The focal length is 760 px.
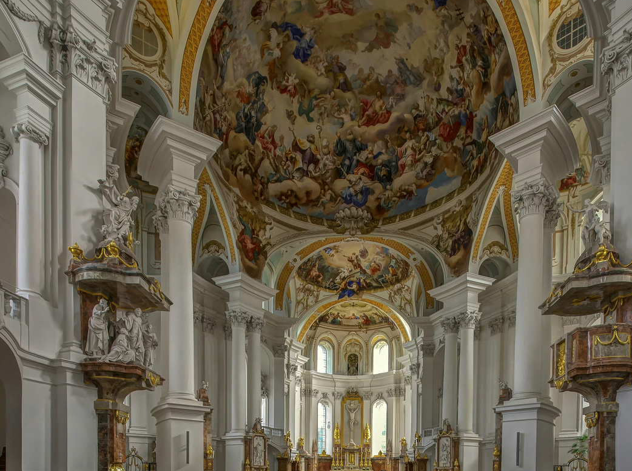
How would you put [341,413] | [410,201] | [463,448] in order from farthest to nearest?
[341,413] → [410,201] → [463,448]

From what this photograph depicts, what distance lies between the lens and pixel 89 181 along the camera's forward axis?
482 inches

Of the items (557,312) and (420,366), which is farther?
(420,366)

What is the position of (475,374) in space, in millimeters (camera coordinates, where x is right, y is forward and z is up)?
(5480, 25961, -4772)

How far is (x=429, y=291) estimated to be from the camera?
27.5 metres

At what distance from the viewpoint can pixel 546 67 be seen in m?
17.6

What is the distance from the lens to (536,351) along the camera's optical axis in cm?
1618

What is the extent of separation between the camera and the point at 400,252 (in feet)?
98.0

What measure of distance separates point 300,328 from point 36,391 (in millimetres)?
28078

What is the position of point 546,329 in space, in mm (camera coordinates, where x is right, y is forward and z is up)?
(5067, 16469, -2073)

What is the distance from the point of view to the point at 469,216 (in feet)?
83.0

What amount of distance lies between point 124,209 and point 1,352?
2.96 m

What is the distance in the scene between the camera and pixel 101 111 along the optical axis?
12.8 metres

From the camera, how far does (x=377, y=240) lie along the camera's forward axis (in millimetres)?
29426

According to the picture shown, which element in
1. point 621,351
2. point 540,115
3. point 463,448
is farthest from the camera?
point 463,448

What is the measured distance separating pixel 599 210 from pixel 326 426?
33184 millimetres

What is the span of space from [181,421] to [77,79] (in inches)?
296

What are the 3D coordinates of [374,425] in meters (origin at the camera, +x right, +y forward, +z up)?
(3.32, 42.97, -10.74)

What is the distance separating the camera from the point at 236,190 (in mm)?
25339

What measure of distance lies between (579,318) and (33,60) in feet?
52.9

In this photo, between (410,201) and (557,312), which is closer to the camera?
(557,312)

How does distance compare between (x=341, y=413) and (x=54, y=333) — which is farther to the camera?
(x=341, y=413)

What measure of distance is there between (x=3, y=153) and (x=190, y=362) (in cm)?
673
